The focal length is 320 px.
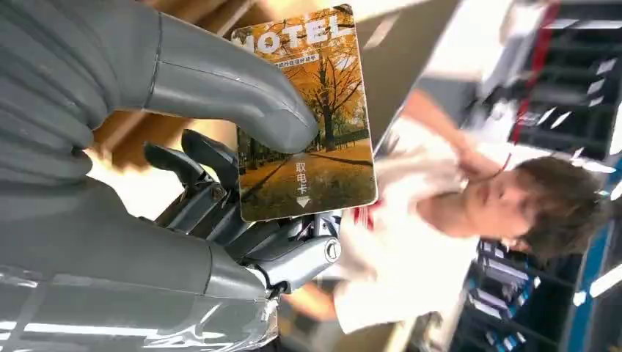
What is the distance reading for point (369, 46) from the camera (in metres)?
0.479

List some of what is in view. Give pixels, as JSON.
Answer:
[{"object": "card", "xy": [340, 108]}]

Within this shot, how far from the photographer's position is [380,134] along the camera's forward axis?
1.115 feet

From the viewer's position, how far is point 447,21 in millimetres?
406
